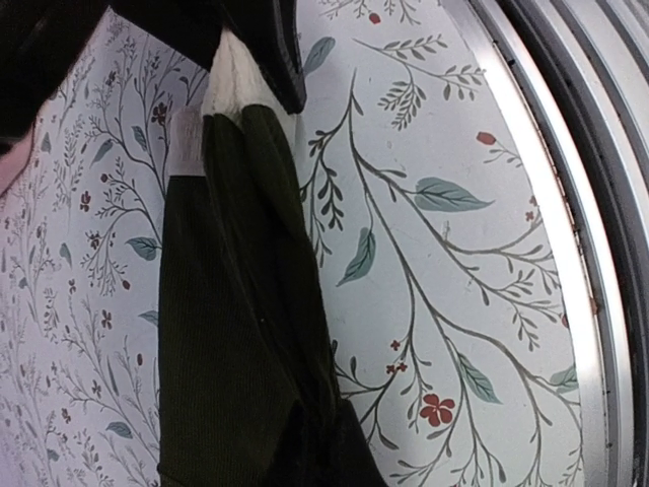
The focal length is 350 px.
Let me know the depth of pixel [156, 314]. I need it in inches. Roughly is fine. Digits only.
7
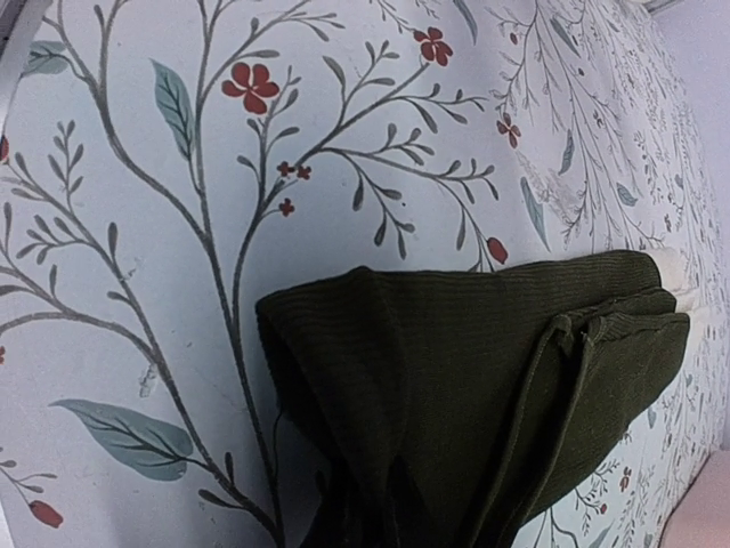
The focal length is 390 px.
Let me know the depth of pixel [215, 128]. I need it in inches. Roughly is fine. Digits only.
3
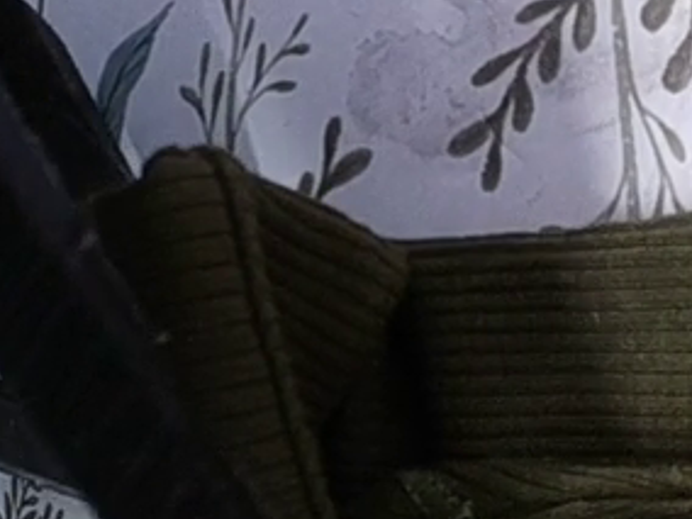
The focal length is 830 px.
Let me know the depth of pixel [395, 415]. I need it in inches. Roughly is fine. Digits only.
4
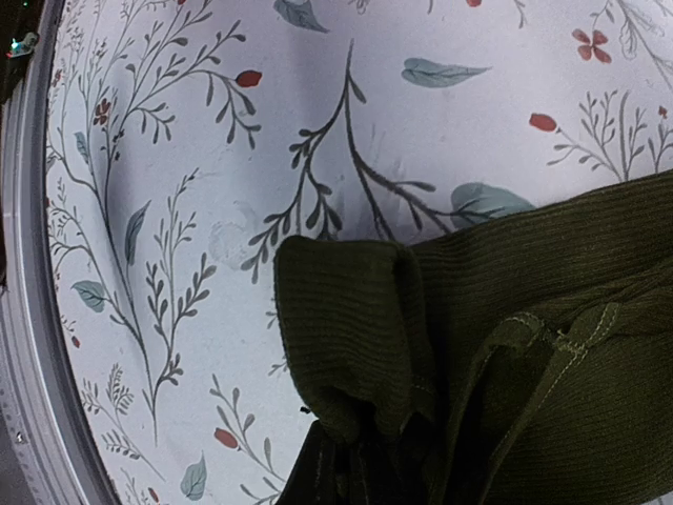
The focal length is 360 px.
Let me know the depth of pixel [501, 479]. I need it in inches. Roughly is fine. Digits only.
3
